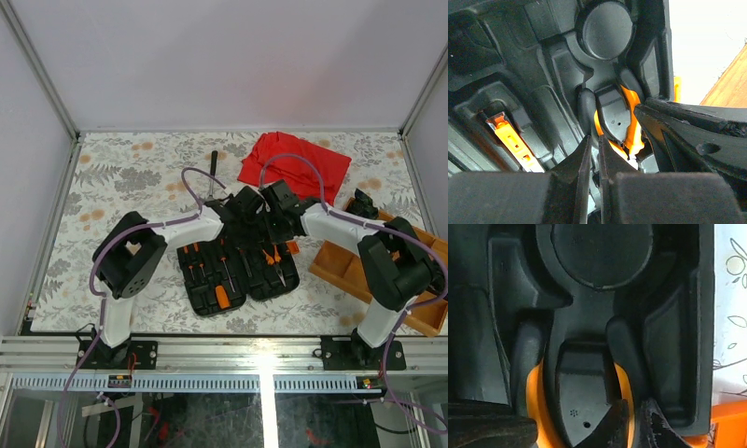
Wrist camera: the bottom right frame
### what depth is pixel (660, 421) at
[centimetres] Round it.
Roughly 11 centimetres.

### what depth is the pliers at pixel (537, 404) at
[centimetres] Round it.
Roughly 15 centimetres.

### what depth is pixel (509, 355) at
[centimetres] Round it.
Roughly 15 centimetres.

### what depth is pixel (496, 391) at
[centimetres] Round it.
Roughly 17 centimetres.

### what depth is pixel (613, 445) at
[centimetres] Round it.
Roughly 9 centimetres.

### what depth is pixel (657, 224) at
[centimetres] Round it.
Roughly 13 centimetres.

